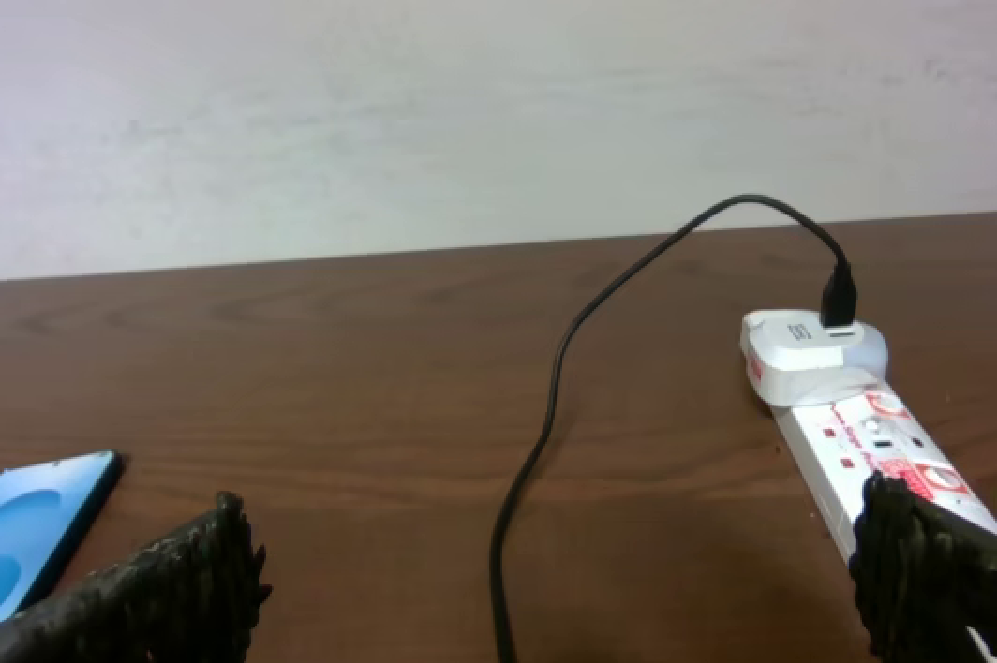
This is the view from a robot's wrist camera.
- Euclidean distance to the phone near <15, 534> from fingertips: 37.4 centimeters
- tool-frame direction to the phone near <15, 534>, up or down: down
